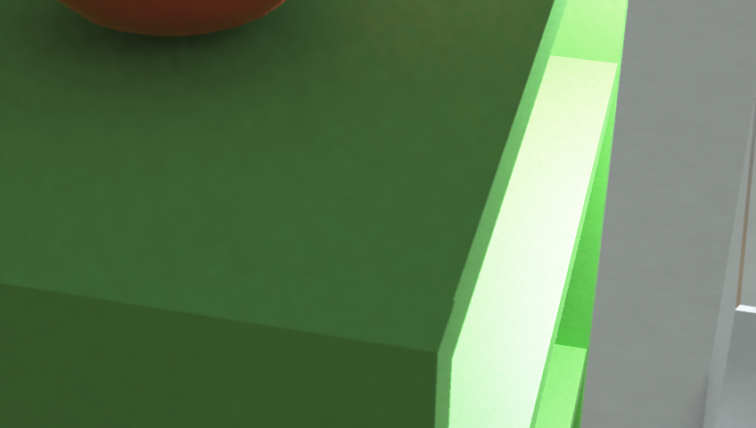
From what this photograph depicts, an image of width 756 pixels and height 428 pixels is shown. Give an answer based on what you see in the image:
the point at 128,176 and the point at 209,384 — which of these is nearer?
the point at 209,384

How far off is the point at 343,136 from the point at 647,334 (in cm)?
211.4

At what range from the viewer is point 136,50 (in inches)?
13.57

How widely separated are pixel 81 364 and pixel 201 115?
66mm

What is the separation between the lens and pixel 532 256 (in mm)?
550

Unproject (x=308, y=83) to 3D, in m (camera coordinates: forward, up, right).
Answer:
(0.333, 0.028, -0.015)

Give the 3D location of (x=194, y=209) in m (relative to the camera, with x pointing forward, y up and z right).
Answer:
(0.292, 0.001, -0.034)

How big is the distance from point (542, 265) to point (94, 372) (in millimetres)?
289

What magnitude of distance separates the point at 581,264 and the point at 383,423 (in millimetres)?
471

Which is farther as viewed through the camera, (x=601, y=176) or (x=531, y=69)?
(x=601, y=176)

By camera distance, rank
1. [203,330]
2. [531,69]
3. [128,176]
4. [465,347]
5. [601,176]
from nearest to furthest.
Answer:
1. [203,330]
2. [128,176]
3. [531,69]
4. [465,347]
5. [601,176]

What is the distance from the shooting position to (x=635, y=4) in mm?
3327

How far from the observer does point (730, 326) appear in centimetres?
169.2

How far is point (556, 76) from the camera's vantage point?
660mm

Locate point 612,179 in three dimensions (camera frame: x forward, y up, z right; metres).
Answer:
(2.744, 0.060, 0.408)

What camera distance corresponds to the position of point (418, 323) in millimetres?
263

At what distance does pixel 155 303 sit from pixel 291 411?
1.18 inches

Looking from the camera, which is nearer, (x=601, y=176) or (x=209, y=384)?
(x=209, y=384)

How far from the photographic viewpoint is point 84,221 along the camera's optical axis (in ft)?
0.946

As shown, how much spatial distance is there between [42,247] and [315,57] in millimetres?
87

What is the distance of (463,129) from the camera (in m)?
0.318

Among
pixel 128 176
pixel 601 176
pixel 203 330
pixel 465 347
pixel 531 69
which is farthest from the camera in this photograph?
pixel 601 176

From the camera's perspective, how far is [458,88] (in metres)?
0.332
